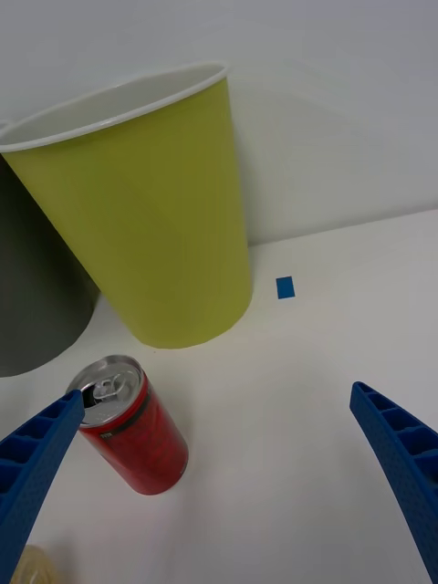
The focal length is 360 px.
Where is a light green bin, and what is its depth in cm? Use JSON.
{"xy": [145, 211], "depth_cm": 26.8}
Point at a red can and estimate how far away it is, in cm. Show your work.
Location: (130, 436)
Opposite edges: (94, 447), (164, 407)
Span in pixels = sqrt((164 - 94)^2 + (447 - 407)^2) = 81 px
Actual span: about 4.9 cm
Distance = focal length * actual span / span in pixels = 360 * 4.9 / 81 = 21.8 cm
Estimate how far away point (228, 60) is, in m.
0.367
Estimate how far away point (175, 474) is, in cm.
26.3
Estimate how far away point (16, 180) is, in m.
0.329
